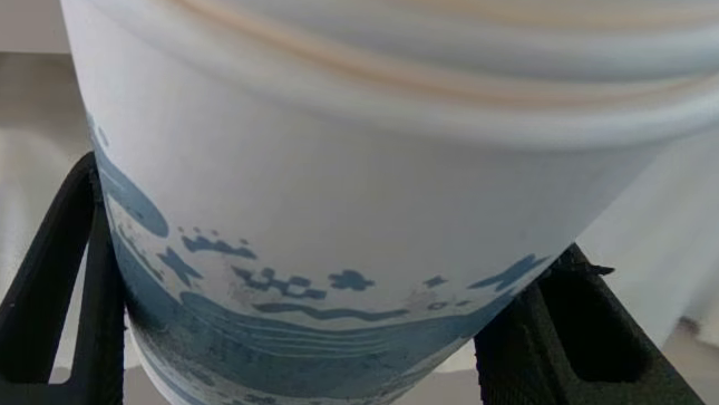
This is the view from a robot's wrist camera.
Depth reading at pixel (691, 215)?
Around 82.6cm.
Depth reading at pixel (643, 221)?
Around 82.5cm.
Depth reading at pixel (44, 2)?
Around 51.5cm.
Depth reading at pixel (10, 156)?
Around 73.1cm.
